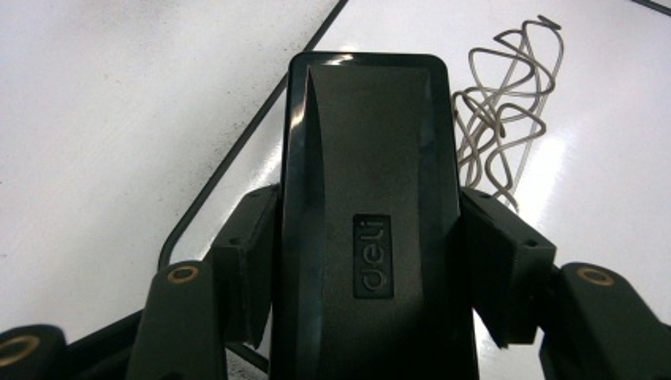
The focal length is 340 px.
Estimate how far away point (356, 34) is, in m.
0.146
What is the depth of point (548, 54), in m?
0.144
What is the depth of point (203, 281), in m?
0.064
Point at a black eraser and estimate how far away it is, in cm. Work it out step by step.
Pixel: (372, 230)
Edges: (282, 215), (458, 215)
Span in the image = 458 − 282 = 176 px
Physical span ≈ 4.2 cm
Distance from the camera = focal length × physical span / span in the image = 340 × 4.2 / 176 = 8.1 cm
